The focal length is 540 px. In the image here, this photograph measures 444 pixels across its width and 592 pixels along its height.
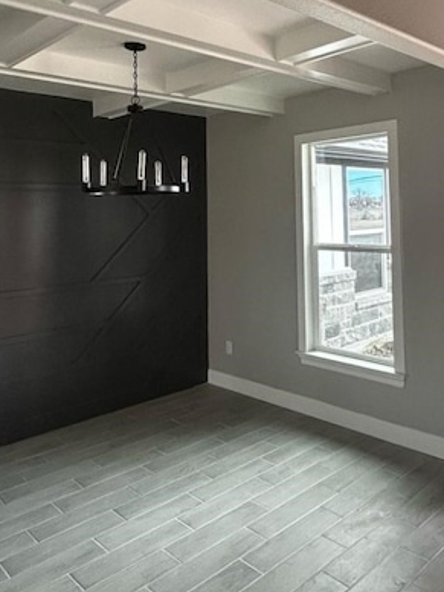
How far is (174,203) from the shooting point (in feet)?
16.9

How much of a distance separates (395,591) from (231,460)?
60.5 inches

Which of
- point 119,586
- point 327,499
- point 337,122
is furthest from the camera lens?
point 337,122

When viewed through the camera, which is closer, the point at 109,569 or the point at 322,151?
the point at 109,569

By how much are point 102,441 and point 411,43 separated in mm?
3588

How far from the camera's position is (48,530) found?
3.30 m

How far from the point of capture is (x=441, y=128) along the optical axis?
129 inches

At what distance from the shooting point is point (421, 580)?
2548mm

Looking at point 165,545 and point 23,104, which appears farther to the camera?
point 23,104

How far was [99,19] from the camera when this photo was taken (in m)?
2.32

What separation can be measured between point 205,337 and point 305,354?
4.37 ft

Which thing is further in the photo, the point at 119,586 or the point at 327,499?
the point at 327,499

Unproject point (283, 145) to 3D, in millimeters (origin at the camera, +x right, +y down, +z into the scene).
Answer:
(531, -1306, 4444)

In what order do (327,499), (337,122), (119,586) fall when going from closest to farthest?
(119,586) < (327,499) < (337,122)

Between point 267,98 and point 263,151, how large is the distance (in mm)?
511

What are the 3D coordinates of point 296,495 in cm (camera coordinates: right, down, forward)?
(46, 108, 336)

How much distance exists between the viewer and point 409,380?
12.4 ft

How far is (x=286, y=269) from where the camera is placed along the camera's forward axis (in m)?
4.61

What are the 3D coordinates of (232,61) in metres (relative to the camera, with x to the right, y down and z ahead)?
(0.06, -1.42, 3.04)

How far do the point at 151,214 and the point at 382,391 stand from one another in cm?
252

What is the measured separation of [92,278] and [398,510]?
2952 mm

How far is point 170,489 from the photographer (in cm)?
359

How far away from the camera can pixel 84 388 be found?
4.84 metres
